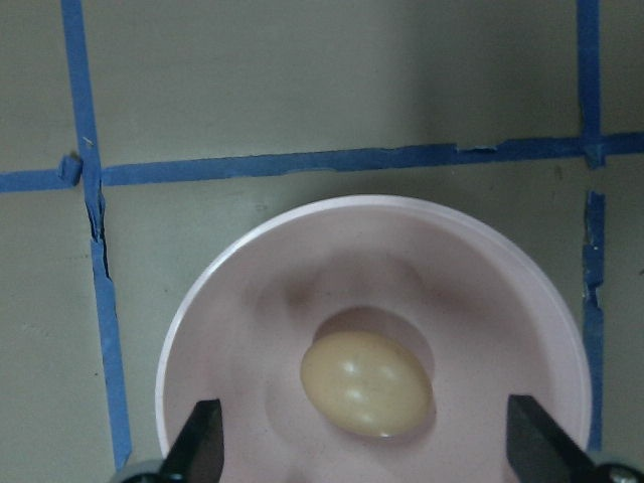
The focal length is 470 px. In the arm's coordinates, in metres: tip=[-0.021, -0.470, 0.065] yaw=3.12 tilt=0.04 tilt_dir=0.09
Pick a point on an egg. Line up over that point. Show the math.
Egg: at (369, 386)
Going straight down, the gripper lands at: (357, 370)
Gap right in the image ≈ 0.004 m
Gap up in the image ≈ -0.006 m
Image right, in the arm's axes = (cos(yaw), sin(yaw)) = (cos(3.12), sin(3.12)) = (-1.000, 0.022)
Image up, in the arm's axes = (-sin(yaw), cos(yaw)) = (-0.022, -1.000)
Move = gap right × image right + gap up × image up = 0.004 × (-1.000, 0.022) + (-0.006) × (-0.022, -1.000) = (-0.004, 0.006) m
Goal = tip + move = (-0.021, -0.470) + (-0.004, 0.006) = (-0.025, -0.464) m
Length of the move = √((-0.004)² + 0.006²) = 0.007 m
Lined up to begin with (within 0.02 m)? 0.007 < 0.02, so yes
